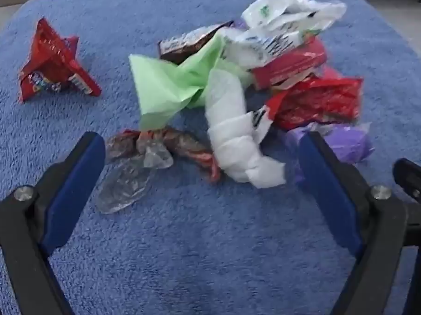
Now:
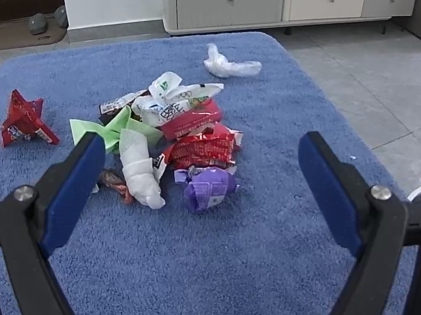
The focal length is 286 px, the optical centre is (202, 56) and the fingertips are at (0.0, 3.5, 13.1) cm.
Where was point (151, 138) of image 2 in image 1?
[244, 85]
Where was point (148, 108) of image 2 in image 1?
[244, 41]
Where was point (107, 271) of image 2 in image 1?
[189, 286]
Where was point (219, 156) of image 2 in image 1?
[344, 108]
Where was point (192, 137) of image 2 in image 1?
[307, 83]
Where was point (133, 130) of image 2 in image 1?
[226, 71]
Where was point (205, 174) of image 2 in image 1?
[338, 133]
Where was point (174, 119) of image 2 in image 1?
[279, 58]
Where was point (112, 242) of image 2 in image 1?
[194, 241]
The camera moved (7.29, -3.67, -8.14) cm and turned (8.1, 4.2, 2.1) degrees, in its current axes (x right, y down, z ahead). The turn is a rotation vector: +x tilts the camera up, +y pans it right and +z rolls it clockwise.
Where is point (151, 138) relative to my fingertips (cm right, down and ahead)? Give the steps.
Same point in image 1: (244, 85)
Lens distortion: small
With the camera's turn undone = (244, 85) rotated by (-8.1, -4.2, -2.1) degrees = (225, 125)
Disparity in x = 225 − 151 = 74 px
Pixels from centre = 225 − 202 = 23 px
Depth = (focal length × move right − pixels from centre × move ahead) ÷ disparity = (286 × 7.29 − 23 × (-8.14)) ÷ 74 = (2084.94 − (-187.22)) ÷ 74 = 2272.16 ÷ 74 = 30.7 cm
Right of the camera ≈ -5.7 cm
Down from the camera ≈ 9.3 cm
Offset = (right, down, depth) − fingertips = (-5.7, 9.3, 30.7) − (0.0, 3.5, 13.1) = (-5.7, 5.8, 17.6) cm
Between the fingers? no
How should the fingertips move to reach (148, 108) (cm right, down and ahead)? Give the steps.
Same point in image 1: (244, 41)
Lens distortion: small
With the camera's turn undone = (244, 41) rotated by (-8.1, -4.2, -2.1) degrees = (223, 80)
Disparity in x = 223 − 148 = 75 px
Pixels from centre = 223 − 202 = 21 px
Depth = (focal length × move right − pixels from centre × move ahead) ÷ disparity = (286 × 7.29 − 21 × (-8.14)) ÷ 75 = (2084.94 − (-170.94)) ÷ 75 = 2255.88 ÷ 75 = 30.1 cm
Right of the camera ≈ -5.9 cm
Down from the camera ≈ 5.6 cm
Offset = (right, down, depth) − fingertips = (-5.9, 5.6, 30.1) − (0.0, 3.5, 13.1) = (-5.9, 2.1, 17.0) cm
Between the fingers? no
